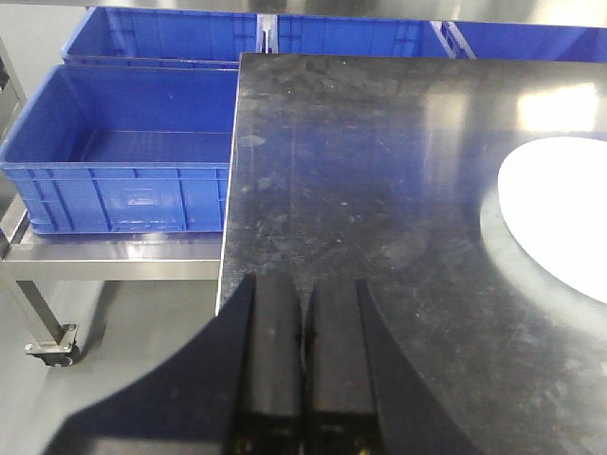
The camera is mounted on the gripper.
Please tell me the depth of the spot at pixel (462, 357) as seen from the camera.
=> 11.5 inches
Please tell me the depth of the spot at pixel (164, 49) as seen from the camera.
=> 53.5 inches
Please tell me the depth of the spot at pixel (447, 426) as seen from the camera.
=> 2.7 inches
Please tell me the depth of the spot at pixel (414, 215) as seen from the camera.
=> 14.9 inches
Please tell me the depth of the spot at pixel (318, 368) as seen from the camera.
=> 3.3 inches
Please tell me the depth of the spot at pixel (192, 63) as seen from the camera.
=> 40.2 inches
